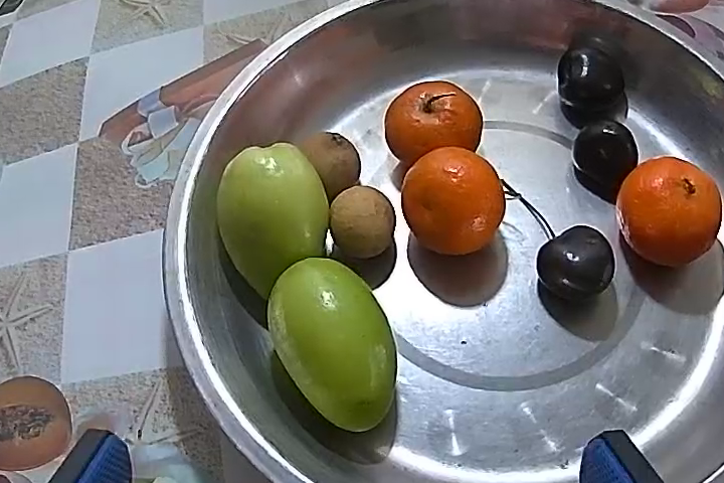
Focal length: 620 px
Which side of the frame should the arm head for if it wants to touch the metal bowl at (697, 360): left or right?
right
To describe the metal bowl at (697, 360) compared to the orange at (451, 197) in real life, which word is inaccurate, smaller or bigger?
smaller
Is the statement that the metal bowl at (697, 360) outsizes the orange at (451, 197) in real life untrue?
no
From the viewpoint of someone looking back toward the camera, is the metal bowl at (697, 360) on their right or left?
left
